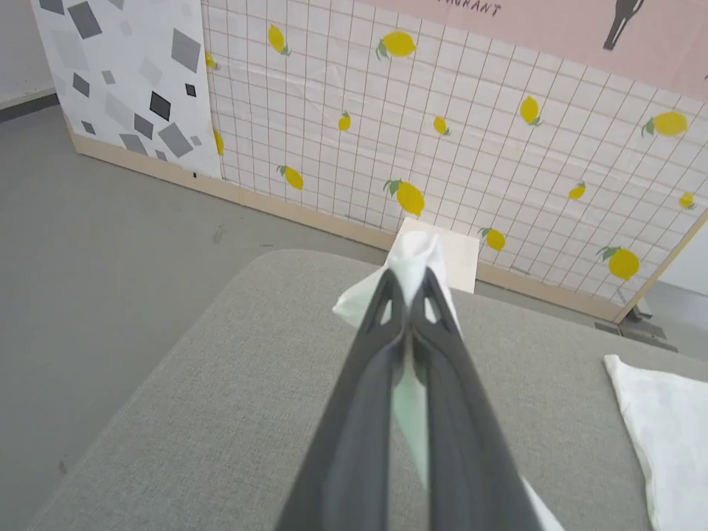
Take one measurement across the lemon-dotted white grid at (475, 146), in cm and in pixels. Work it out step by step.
Real size ≈ 123.3 cm
Endpoints: (219, 68), (699, 215)
Size in pixels = sqrt((699 - 219)^2 + (215 - 68)^2) = 502 px
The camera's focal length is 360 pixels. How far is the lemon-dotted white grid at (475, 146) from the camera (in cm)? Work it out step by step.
Depth = focal length * real size / size in pixels = 360 * 123.3 / 502 = 88.4 cm
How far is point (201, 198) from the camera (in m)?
1.194
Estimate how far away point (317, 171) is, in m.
1.038
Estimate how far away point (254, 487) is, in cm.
29.6
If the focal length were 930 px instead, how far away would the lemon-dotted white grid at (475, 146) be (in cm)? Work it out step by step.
Depth = focal length * real size / size in pixels = 930 * 123.3 / 502 = 228.4 cm
